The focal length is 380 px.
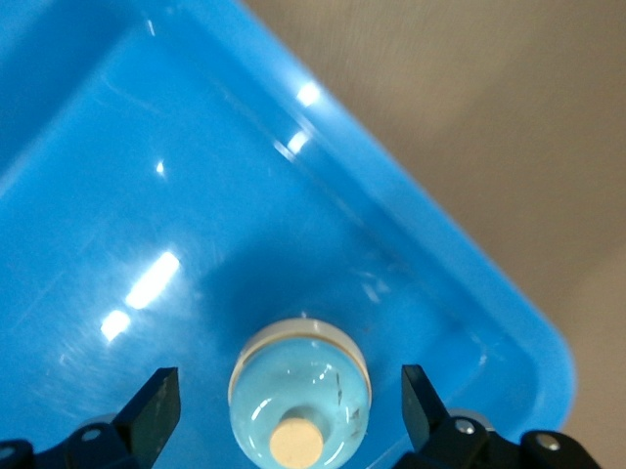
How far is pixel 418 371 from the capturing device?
0.140m

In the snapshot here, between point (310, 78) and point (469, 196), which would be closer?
point (310, 78)

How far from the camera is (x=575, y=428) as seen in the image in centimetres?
19.4

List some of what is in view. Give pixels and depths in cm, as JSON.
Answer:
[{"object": "tray floor", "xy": [148, 195], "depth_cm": 16.5}, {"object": "light blue bell", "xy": [300, 390], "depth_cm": 14.6}]

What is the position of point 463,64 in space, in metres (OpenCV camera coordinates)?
(0.064, -0.074, 0.163)

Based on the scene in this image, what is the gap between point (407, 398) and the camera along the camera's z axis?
0.456 feet

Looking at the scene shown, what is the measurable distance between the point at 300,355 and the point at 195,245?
0.219 ft

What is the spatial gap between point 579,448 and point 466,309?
7.3cm

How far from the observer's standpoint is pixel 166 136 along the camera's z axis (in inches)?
6.33

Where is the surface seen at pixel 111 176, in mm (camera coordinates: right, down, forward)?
(-88, -26, 163)

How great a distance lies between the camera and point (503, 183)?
172 mm

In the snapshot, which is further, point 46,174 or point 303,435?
point 46,174

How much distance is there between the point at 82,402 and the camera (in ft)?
0.594

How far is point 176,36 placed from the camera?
0.150 meters

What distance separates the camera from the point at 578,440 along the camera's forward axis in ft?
0.638

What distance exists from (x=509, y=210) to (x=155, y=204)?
16.0 cm

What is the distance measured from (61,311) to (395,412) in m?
0.166
